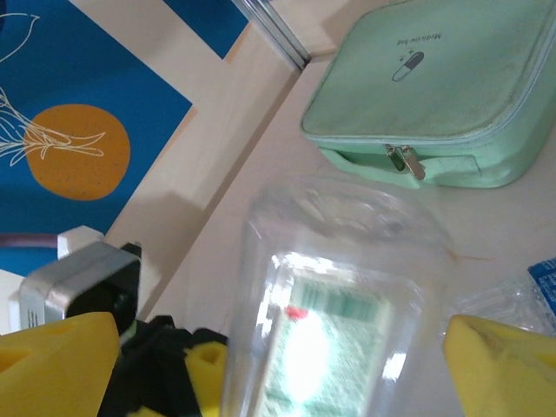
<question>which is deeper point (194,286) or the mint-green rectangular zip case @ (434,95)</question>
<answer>Point (194,286) lies farther out.</answer>
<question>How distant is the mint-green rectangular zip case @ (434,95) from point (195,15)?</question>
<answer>Somewhere around 19 inches.</answer>
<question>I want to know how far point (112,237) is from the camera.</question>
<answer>The depth is 25 inches.</answer>
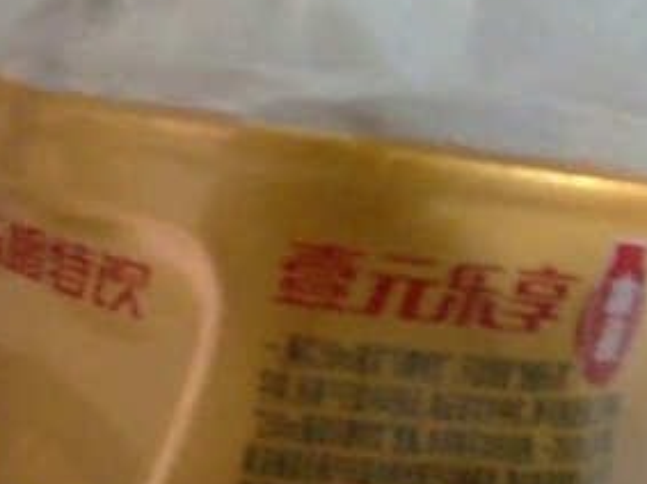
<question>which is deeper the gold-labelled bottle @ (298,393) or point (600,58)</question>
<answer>Point (600,58) lies farther out.</answer>
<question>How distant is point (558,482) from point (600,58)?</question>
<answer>Somewhere around 2 inches.</answer>
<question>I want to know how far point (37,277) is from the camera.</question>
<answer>The depth is 2 inches.</answer>
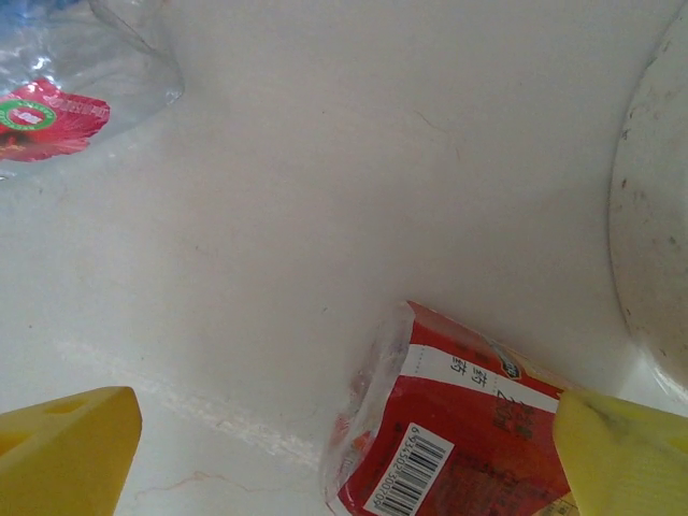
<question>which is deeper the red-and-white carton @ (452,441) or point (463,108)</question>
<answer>Point (463,108) lies farther out.</answer>
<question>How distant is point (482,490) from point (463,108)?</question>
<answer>Somewhere around 5 inches.</answer>
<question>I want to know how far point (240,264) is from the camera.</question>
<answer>The depth is 6 inches.</answer>
